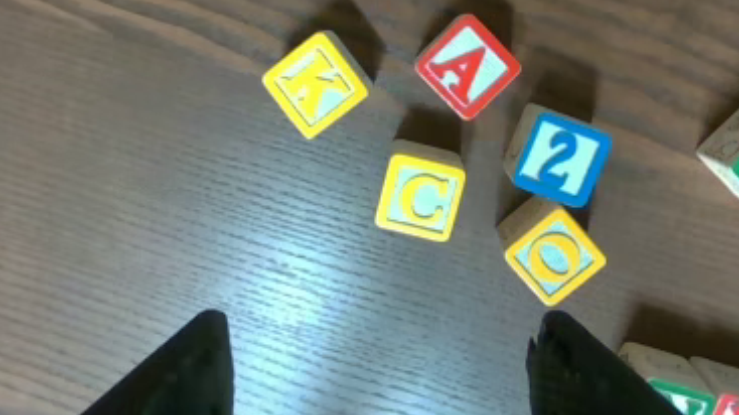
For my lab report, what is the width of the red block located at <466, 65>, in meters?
Around 0.031 m
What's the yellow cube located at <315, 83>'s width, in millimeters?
Around 33 mm
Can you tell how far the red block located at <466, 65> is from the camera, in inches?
Around 9.6 in
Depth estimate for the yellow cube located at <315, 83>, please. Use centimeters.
Around 24.6 cm
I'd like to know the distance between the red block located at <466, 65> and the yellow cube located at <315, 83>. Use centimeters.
Around 5.7 cm
